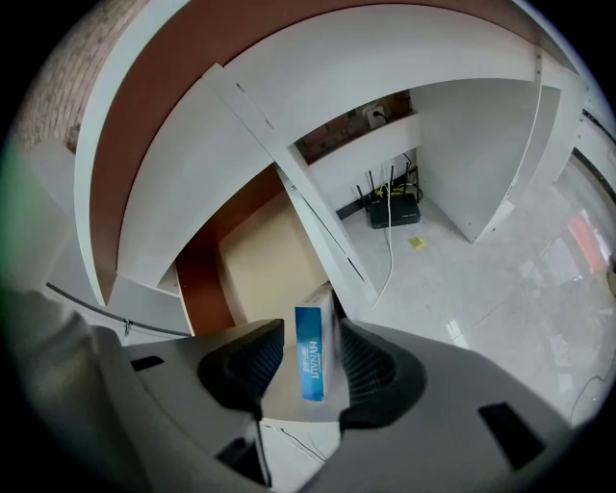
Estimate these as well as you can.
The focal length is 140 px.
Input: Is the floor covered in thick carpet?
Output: No, it's smooth and shiny
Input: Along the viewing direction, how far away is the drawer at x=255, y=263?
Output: 12.1in.
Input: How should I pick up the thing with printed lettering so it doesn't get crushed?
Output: Grip its sides gently
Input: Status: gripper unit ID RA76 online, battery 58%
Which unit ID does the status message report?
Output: RA76
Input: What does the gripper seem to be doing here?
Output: It seems to be putting a small box into an open drawer or taking it out.
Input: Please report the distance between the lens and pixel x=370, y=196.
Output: 38.7in.
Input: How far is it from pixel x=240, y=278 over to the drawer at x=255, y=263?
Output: 2.2in.
